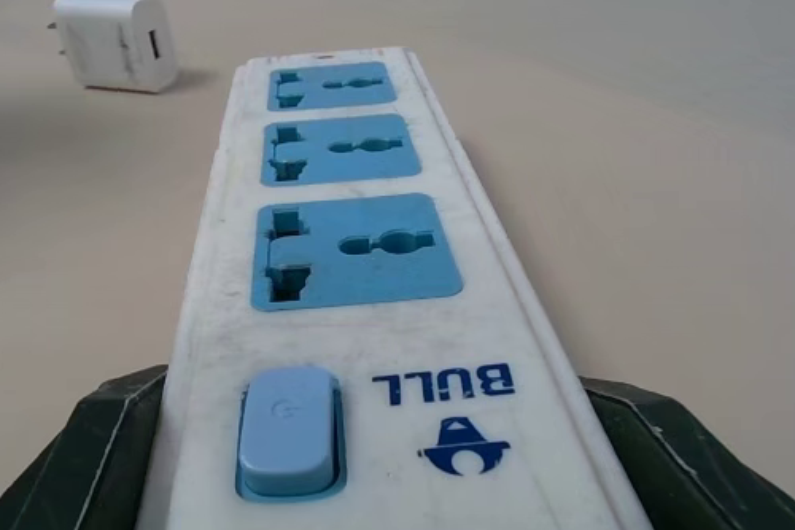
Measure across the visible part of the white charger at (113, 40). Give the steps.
Actual span: about 5.0 cm
Endpoints: (60, 38), (172, 44)
Span in the image = sqrt((172 - 60)^2 + (44 - 38)^2) = 112 px
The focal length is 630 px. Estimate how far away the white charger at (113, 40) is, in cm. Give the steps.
Depth = focal length * actual span / span in the image = 630 * 5.0 / 112 = 28.1 cm
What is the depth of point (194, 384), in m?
0.080
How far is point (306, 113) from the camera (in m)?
0.152
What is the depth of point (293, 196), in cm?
12.1
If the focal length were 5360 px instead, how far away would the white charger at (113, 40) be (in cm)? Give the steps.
Depth = focal length * actual span / span in the image = 5360 * 5.0 / 112 = 239.3 cm
